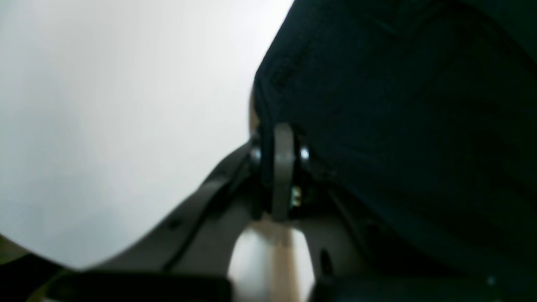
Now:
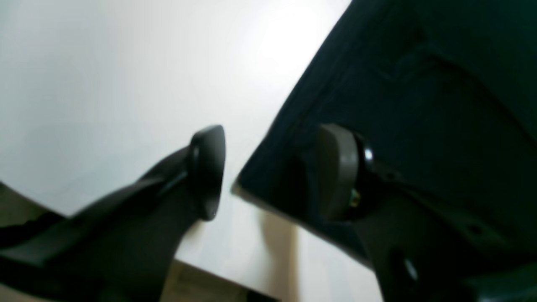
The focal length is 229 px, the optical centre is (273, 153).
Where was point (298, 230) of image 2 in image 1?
[292, 234]
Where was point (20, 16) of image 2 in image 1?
out of view
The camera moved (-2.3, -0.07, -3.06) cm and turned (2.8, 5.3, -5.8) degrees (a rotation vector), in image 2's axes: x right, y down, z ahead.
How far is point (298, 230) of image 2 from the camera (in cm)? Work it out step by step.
Same point in image 1: (292, 234)
Lens distortion: small
With the camera's turn undone = (292, 234) rotated by (-2.8, -5.3, 5.8) degrees = (262, 247)
Parallax in x = 262 - 298 = -36 px
Pixels from centre = 262 - 273 = -11 px
Depth = (focal length × move right - pixels from centre × move ahead) / parallax = (229 × (-2.3) - (-11) × (-3.06)) / (-36) = (-526.7 - 33.66) / (-36) = -560.36 / (-36) = 15.6 cm
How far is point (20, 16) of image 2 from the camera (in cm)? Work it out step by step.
Same point in image 1: out of view, so can't triangulate
Depth ≈ 12.9 cm
